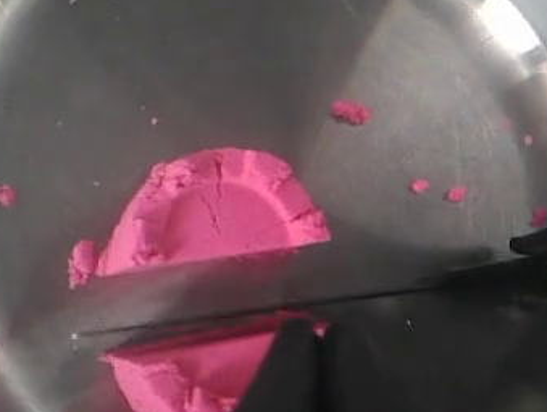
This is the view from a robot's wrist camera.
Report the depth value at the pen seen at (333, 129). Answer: no pen in this image
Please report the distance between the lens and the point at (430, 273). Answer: 11.9 inches
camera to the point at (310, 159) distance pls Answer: 11.8 inches
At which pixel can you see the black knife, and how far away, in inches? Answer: (281, 296), 11.1 inches
